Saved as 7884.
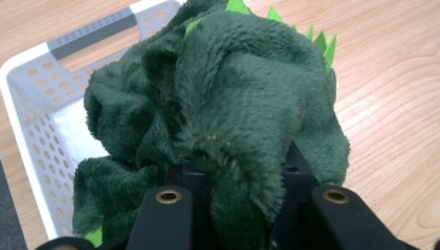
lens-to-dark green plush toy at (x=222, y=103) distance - 8.0 cm.
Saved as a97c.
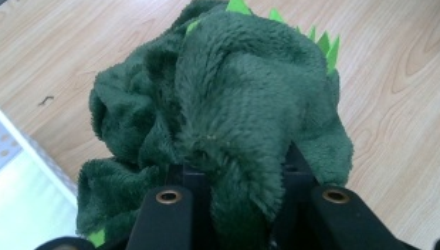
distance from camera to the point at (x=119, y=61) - 36.0 cm.
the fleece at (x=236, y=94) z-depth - 8.1 cm.
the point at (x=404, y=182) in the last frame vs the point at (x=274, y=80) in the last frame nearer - The point at (x=274, y=80) in the last frame.
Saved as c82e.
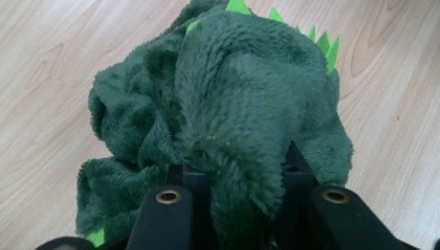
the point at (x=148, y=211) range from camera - 6.7 cm.
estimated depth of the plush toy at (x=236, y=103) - 7.9 cm.
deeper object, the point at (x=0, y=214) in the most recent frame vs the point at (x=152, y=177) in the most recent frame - The point at (x=0, y=214) in the most recent frame.
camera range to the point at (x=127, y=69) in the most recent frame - 14.7 cm.
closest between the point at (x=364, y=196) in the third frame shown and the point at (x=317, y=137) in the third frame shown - The point at (x=317, y=137) in the third frame shown.
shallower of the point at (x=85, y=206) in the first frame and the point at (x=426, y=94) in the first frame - The point at (x=85, y=206) in the first frame.
